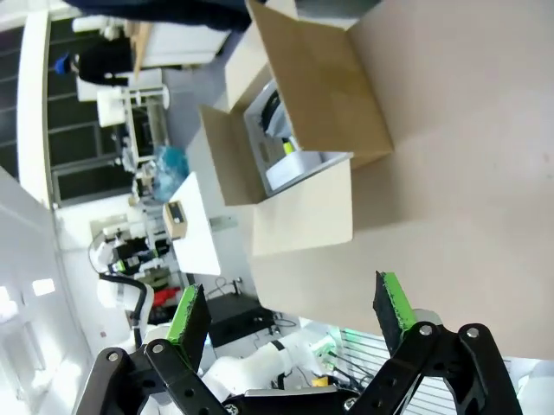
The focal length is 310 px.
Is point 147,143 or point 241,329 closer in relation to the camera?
point 241,329

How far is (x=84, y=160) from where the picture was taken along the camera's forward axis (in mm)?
4587

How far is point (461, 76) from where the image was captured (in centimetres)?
35.2

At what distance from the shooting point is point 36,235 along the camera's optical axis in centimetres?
352.3

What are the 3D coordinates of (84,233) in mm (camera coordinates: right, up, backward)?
(-3186, -324, -4514)

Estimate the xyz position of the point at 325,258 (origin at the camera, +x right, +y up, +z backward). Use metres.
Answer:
(0.112, -0.102, -0.722)

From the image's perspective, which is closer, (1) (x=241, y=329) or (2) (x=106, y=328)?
(1) (x=241, y=329)

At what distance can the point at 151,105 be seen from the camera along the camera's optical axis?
4.420m

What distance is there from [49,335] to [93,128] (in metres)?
3.468

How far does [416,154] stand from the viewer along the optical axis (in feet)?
1.490

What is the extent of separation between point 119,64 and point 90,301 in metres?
3.757

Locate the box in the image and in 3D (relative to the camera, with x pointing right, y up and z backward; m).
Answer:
(320,95), at (0.063, 0.175, -0.438)

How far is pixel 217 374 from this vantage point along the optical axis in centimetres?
85.6

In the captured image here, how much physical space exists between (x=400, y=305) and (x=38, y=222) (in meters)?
5.060

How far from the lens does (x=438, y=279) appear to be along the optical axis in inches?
18.22

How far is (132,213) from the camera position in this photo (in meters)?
4.906

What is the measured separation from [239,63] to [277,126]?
19.9 centimetres

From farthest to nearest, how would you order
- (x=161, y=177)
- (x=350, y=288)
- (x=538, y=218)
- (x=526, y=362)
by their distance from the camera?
(x=161, y=177), (x=350, y=288), (x=526, y=362), (x=538, y=218)
